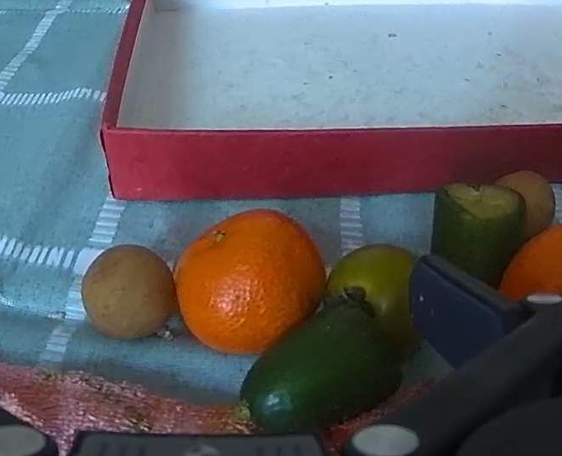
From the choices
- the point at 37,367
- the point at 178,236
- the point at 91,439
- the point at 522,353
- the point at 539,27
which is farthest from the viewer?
the point at 539,27

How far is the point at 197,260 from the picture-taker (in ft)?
0.576

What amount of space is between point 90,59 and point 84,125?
0.065 metres

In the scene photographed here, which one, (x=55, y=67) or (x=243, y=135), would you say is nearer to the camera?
(x=243, y=135)

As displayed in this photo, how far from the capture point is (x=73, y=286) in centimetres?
20.7

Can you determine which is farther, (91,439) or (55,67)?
(55,67)

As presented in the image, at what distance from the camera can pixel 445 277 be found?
5.04 inches

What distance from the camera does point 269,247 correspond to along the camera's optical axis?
17.4cm

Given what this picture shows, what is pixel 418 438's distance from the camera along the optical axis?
7.0cm

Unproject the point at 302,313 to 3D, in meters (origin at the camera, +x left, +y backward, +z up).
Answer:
(-0.006, -0.175, -0.024)

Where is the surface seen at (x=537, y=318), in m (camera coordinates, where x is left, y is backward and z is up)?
(-0.041, -0.095, -0.016)

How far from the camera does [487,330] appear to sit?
0.109m

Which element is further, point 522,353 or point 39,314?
point 39,314

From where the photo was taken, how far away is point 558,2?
388 millimetres

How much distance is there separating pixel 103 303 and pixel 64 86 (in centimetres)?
16.3

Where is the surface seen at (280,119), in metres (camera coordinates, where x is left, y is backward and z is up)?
(0.000, -0.283, 0.048)

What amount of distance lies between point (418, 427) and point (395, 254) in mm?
116

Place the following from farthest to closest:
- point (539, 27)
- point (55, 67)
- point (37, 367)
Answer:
point (539, 27), point (55, 67), point (37, 367)

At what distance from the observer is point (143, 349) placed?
0.622 feet

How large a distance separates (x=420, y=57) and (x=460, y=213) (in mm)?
159

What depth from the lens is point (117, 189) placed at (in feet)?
0.771

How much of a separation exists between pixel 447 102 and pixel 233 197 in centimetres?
12.4

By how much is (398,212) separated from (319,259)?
2.74 inches
